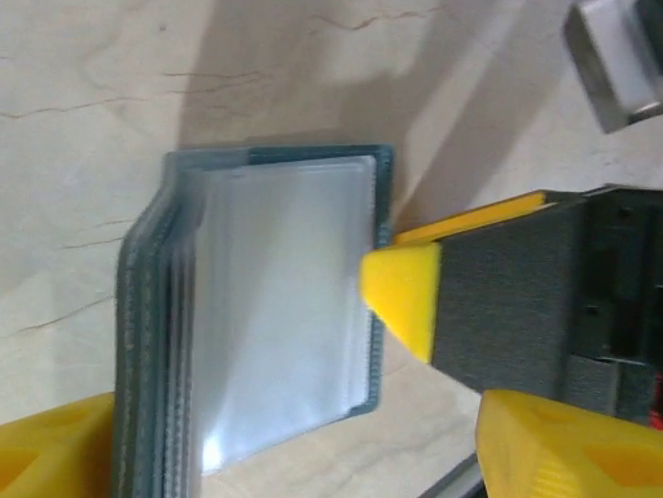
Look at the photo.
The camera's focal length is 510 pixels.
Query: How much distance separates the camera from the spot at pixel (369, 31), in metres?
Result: 0.171 metres.
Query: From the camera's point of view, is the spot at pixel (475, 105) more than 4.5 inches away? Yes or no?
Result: Yes.
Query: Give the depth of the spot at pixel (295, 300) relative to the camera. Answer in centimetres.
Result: 16.6 centimetres.
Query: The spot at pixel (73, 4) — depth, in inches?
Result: 4.1 inches.
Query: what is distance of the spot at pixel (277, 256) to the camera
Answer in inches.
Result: 6.1 inches.
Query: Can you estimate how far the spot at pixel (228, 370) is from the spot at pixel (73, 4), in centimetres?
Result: 10.5 centimetres.
